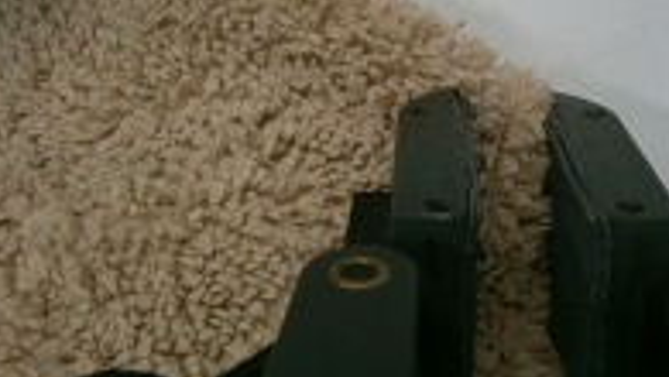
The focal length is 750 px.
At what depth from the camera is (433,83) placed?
0.314ft

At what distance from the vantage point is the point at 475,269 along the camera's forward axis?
73 millimetres

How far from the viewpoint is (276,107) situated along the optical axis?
0.333ft

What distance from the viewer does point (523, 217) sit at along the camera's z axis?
0.291 feet

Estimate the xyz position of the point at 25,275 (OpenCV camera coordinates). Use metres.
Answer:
(-0.039, 0.011, 0.103)

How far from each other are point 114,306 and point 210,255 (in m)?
0.013

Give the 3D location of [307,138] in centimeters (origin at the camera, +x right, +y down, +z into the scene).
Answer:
(-0.3, -0.7, 9.9)

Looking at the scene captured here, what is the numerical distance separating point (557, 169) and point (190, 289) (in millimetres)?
47

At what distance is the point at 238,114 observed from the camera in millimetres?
103

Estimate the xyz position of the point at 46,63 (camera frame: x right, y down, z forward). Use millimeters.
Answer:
(-43, -19, 117)

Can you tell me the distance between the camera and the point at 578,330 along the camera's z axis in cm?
7.5

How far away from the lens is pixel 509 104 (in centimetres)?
9.2

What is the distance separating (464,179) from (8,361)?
61mm

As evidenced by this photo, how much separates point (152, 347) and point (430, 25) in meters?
0.053

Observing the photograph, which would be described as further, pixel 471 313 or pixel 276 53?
pixel 276 53

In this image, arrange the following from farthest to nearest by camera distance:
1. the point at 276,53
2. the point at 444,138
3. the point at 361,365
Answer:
the point at 276,53, the point at 444,138, the point at 361,365

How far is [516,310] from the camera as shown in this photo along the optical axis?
8.7 cm

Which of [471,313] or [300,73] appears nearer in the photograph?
[471,313]

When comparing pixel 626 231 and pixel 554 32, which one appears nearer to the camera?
pixel 626 231

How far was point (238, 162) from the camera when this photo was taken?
0.328ft

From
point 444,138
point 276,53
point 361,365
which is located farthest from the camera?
point 276,53

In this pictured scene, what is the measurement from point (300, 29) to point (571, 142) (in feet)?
0.139

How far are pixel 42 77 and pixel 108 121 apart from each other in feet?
0.052
